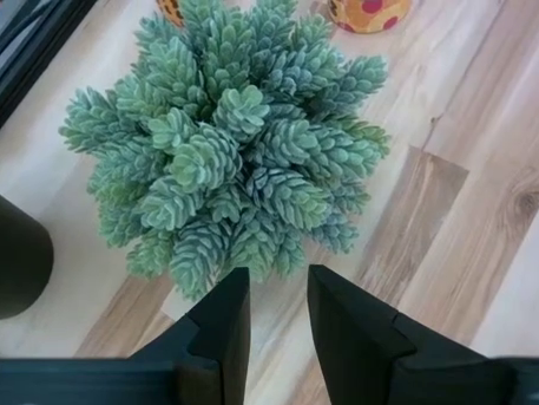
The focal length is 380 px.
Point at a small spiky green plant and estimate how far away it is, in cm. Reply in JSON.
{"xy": [231, 143], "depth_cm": 14.4}
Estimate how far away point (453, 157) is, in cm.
25.2
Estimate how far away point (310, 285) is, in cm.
10.2
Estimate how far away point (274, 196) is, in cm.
15.4
